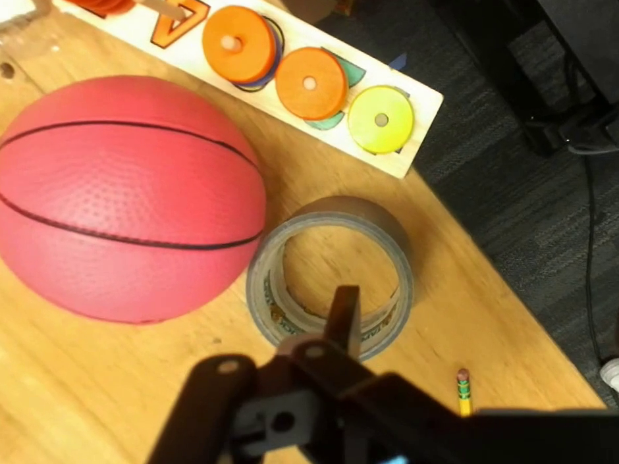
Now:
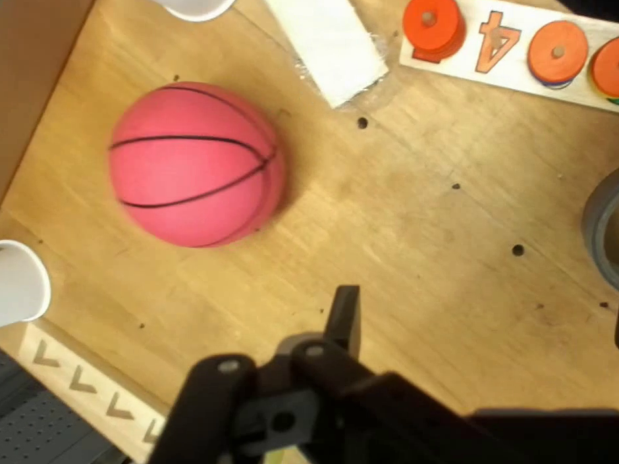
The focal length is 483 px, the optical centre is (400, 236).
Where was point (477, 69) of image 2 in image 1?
[153, 40]
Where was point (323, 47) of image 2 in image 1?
out of view
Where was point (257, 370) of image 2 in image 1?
on the gripper
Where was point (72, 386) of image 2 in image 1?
out of view
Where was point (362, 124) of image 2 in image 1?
[7, 73]
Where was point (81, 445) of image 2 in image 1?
out of view
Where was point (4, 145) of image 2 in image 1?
out of view
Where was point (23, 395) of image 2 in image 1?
out of view
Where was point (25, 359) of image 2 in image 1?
out of view
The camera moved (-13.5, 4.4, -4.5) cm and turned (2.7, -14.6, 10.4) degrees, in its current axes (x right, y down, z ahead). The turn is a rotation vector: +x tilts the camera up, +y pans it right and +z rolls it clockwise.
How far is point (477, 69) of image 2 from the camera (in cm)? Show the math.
Same point in image 1: (153, 40)
Lens distortion: small
With the camera's turn undone = (153, 40) rotated by (-2.7, 14.6, -10.4) degrees = (270, 115)
Shift in x = 270 − 477 = -207 px
Pixels from centre = 270 − 400 = -130 px
Depth = (focal length × move right − pixels from centre × move ahead) / shift = (483 × (-13.5) − (-130) × (-4.5)) / (-207) = (-6520.5 − 585) / (-207) = -7105.5 / (-207) = 34.3 cm
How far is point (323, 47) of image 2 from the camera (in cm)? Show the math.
Same point in image 1: out of view, so can't triangulate
Estimated depth ≈ 35.2 cm
